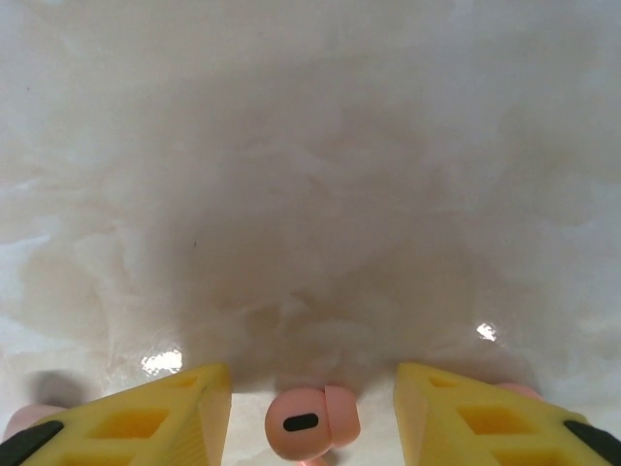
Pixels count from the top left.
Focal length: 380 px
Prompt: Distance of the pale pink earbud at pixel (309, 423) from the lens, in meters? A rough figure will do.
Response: 0.08m

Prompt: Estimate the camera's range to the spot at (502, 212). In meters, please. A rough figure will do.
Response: 0.08m

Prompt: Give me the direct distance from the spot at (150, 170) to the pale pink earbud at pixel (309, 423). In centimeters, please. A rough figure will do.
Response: 7cm

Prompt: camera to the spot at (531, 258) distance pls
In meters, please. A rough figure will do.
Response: 0.08m

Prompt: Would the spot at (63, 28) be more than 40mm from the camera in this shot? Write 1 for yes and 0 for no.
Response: 1

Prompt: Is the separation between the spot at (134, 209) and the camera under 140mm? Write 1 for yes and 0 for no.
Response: 1

